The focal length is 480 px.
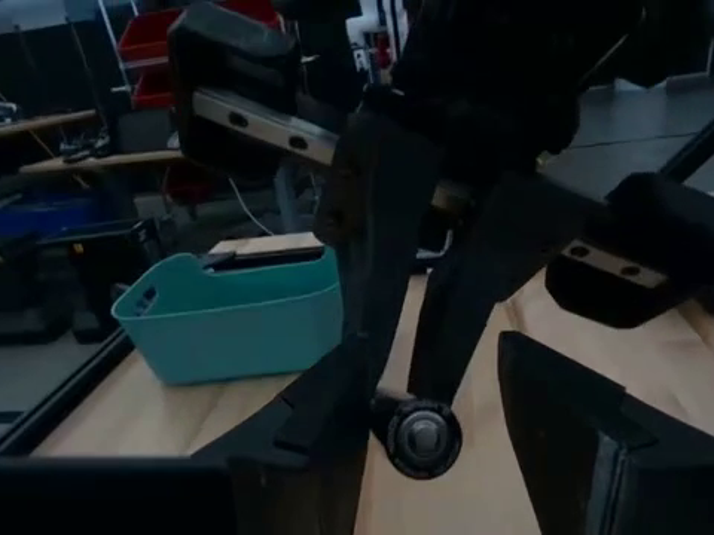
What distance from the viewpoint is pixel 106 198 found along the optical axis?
295.7cm

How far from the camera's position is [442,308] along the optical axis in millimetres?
130

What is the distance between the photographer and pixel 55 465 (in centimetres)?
3.7

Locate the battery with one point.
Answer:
[423,436]

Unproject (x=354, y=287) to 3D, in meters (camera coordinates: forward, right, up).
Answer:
(0.137, 0.000, -0.006)

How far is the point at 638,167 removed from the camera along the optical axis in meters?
3.280

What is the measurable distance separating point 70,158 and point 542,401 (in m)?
3.211

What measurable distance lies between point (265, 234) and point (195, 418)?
9.482 ft

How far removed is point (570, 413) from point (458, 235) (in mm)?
86

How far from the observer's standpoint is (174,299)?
493 millimetres

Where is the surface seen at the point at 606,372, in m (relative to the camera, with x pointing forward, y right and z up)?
(0.349, 0.187, -0.079)

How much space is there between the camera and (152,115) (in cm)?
261.4

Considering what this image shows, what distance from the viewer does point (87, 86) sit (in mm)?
3634

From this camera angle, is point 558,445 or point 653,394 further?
point 653,394

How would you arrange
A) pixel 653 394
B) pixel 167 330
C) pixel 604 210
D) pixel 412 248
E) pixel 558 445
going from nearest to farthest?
1. pixel 558 445
2. pixel 412 248
3. pixel 604 210
4. pixel 653 394
5. pixel 167 330

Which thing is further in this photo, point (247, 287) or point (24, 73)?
point (24, 73)

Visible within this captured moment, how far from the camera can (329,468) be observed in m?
0.066

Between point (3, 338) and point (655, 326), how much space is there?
2.868 meters
